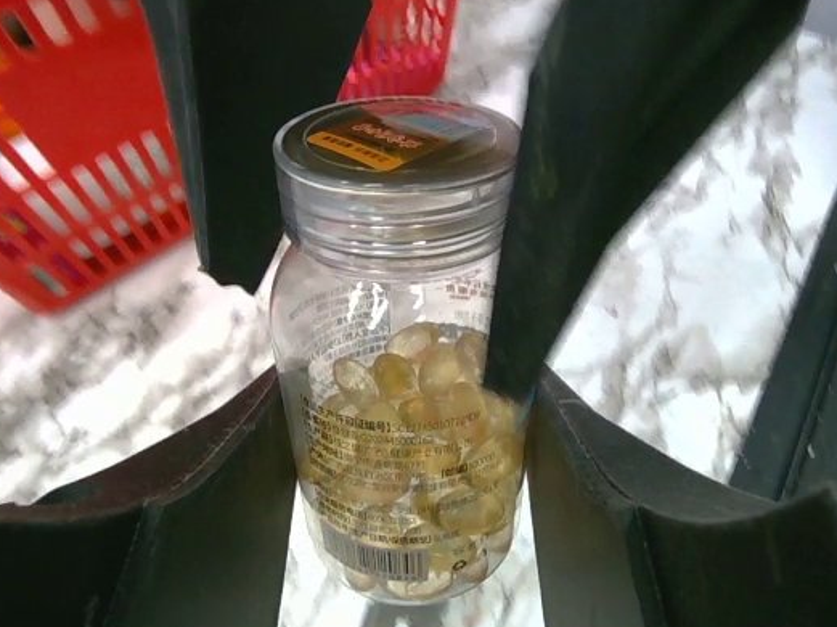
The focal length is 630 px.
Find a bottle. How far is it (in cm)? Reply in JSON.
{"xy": [394, 185], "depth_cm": 8.4}
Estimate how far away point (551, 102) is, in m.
0.069
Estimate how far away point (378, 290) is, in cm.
9.4
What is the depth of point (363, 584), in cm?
13.0
